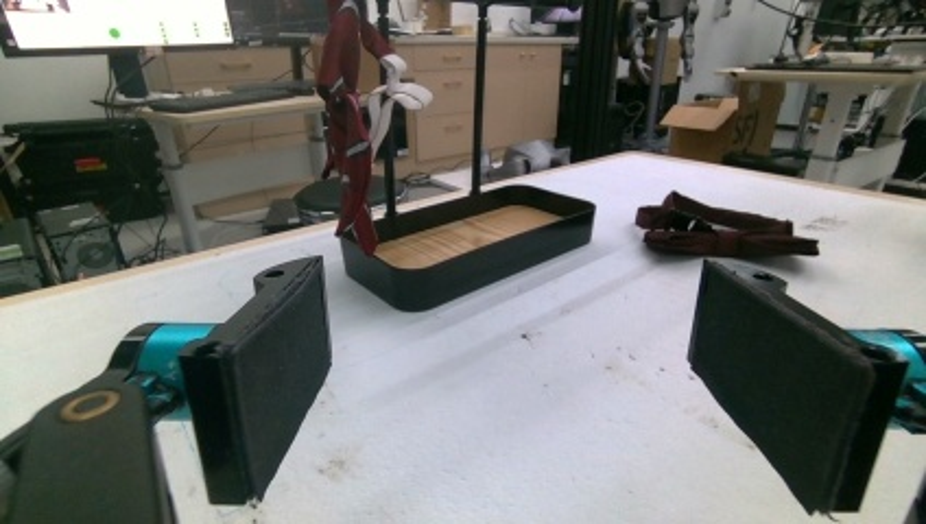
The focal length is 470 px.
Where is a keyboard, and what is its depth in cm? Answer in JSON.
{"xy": [191, 103], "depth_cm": 128.7}
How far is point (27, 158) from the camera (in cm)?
210.8
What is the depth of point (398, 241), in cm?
37.9
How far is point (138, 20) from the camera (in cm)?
135.8
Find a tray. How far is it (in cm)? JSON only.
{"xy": [470, 230], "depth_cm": 39.7}
